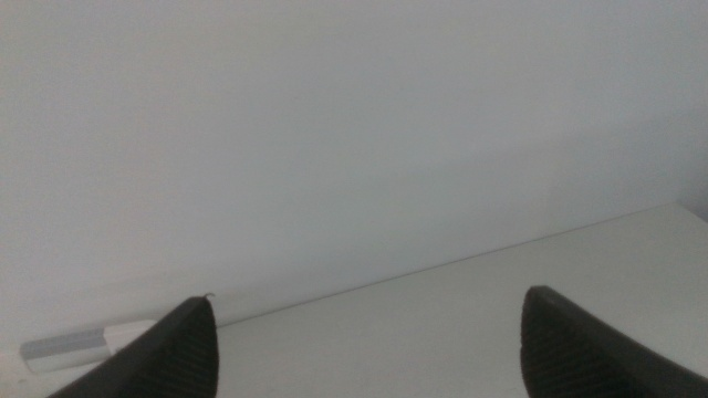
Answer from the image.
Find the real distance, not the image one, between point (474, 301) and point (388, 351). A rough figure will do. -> Approx. 141 mm.
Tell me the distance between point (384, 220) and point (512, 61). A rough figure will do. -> Approx. 246 mm.
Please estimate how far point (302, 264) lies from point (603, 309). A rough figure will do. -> Approx. 394 mm.
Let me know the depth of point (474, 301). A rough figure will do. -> Approx. 673 mm.
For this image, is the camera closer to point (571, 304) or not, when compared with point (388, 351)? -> Yep.
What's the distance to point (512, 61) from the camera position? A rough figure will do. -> Approx. 574 mm.
